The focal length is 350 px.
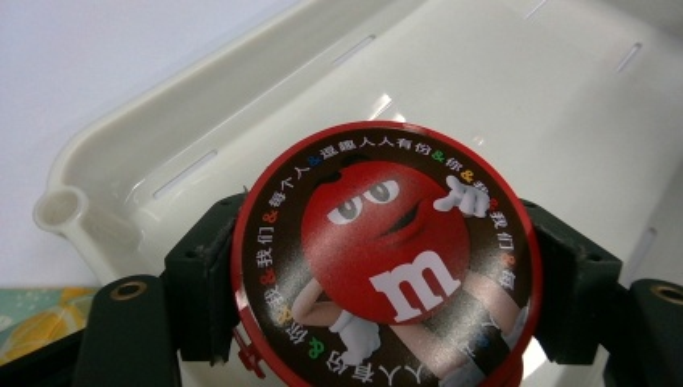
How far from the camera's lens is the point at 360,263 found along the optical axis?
0.073 meters

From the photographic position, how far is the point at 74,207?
11.6cm

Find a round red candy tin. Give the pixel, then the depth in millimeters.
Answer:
(385, 257), 74 millimeters

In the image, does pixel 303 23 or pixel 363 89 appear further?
pixel 363 89

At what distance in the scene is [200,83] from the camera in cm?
15.2

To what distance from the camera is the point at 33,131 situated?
174mm

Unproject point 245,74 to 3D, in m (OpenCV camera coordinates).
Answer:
(-0.046, -0.057, 0.168)

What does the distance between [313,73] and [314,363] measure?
0.164m

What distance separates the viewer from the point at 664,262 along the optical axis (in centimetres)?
15.4

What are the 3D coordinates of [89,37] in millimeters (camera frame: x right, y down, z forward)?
(-150, -93, 206)

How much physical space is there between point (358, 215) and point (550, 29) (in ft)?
0.729

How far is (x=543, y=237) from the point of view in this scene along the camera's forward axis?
0.079 metres

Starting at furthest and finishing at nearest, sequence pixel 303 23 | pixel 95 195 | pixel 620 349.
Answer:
pixel 303 23 > pixel 95 195 > pixel 620 349

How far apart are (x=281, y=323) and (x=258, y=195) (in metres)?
0.028

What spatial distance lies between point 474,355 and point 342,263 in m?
0.031

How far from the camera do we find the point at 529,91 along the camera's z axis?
0.652ft

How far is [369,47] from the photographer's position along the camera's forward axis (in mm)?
208

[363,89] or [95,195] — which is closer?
[95,195]
